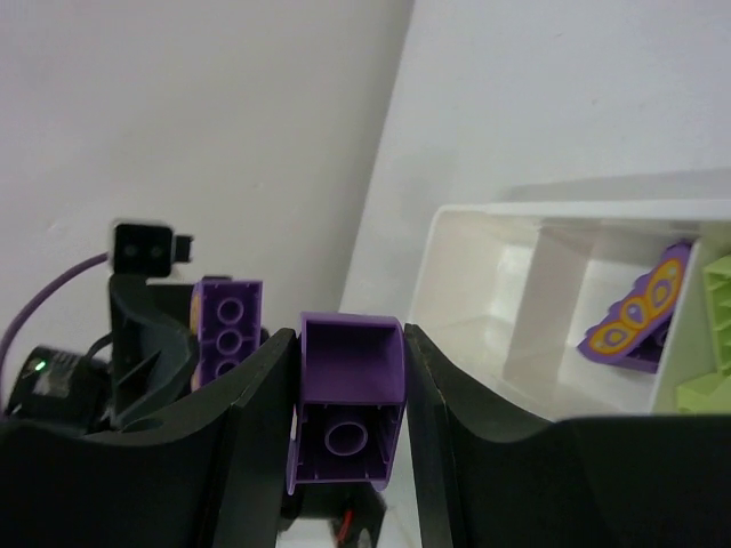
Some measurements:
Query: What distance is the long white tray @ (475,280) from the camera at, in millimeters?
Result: approx. 330 millimeters
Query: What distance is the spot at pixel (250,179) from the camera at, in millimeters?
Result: approx. 728 millimeters
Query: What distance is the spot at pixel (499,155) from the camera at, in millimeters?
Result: approx. 366 millimeters
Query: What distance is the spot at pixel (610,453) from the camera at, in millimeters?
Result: approx. 32 millimeters
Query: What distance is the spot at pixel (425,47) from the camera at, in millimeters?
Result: approx. 592 millimeters
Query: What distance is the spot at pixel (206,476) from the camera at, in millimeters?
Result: approx. 61 millimeters
